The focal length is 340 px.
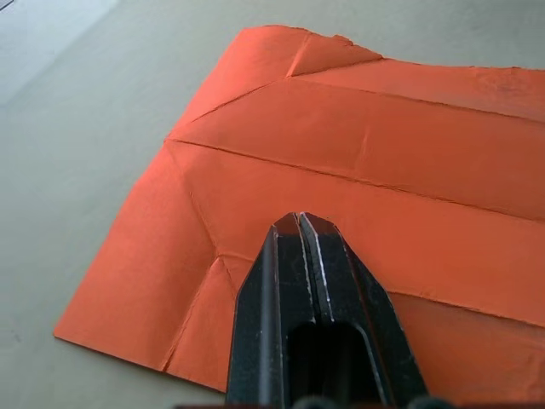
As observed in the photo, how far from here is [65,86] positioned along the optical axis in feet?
0.465

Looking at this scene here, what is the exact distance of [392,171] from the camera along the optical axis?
113 mm

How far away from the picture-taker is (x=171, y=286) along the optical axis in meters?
0.093

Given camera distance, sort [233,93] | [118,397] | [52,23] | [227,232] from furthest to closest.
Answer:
[52,23], [233,93], [227,232], [118,397]

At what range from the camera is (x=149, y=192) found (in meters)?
0.111

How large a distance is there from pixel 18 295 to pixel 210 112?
8.7 cm

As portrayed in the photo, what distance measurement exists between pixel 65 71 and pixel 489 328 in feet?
0.603

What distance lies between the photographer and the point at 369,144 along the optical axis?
0.390 ft

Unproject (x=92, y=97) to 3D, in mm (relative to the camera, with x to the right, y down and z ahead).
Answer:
(-75, -44, 137)

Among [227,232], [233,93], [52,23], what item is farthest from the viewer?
[52,23]

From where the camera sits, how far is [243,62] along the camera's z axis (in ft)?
0.485

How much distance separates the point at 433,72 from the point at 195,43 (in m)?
0.107

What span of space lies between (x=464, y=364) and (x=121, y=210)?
0.106m

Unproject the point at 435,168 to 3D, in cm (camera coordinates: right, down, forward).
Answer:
(5.5, -1.2, 11.2)

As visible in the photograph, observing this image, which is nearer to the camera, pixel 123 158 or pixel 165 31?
pixel 123 158

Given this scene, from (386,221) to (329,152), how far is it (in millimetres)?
32

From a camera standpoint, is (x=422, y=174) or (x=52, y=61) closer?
(x=422, y=174)

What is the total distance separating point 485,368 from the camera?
3.11 inches

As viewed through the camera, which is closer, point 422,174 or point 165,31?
point 422,174

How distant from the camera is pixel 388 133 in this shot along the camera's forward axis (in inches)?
4.75

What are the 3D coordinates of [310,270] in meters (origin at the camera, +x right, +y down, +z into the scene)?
(0.007, 0.013, 0.066)

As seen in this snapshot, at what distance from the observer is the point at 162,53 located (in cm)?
15.2

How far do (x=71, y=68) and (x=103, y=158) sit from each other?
0.197 ft
